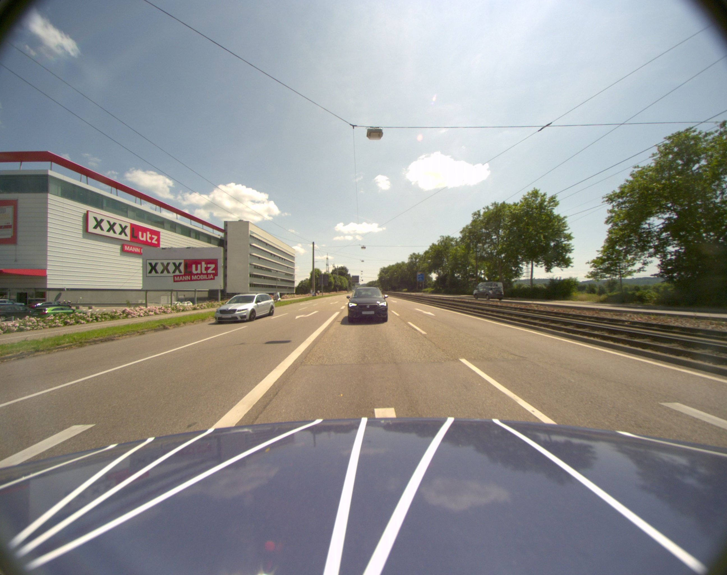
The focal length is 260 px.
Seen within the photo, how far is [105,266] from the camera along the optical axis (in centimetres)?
5592

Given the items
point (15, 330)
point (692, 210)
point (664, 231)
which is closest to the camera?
point (15, 330)

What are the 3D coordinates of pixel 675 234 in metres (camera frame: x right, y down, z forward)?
(24.52, -4.36, 20.14)

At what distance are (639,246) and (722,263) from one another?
16.0 ft

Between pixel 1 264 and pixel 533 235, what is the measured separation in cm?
9137

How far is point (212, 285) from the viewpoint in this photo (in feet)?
83.5

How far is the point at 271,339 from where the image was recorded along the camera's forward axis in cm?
868

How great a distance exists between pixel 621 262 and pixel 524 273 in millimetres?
20999

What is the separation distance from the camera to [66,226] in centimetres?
4859

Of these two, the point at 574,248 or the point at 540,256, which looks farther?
the point at 540,256

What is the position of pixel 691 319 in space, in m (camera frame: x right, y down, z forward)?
(13.65, 1.19, 10.68)

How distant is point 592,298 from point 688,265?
1098 centimetres

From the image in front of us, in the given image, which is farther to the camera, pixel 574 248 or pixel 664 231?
pixel 574 248

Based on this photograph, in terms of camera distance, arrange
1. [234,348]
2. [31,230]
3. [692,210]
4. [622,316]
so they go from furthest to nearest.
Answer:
[31,230] > [692,210] > [622,316] > [234,348]

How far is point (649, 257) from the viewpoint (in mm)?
23790

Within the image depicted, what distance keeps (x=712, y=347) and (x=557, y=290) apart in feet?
105

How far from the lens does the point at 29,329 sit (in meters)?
10.6

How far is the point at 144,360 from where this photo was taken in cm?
647

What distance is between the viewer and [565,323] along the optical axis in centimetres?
1169

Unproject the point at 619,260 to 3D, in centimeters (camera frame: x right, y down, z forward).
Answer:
(2643, -310, 2653)

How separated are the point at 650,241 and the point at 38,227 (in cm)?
8781

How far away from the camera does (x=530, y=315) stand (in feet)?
49.7

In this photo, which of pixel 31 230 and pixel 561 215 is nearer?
pixel 561 215
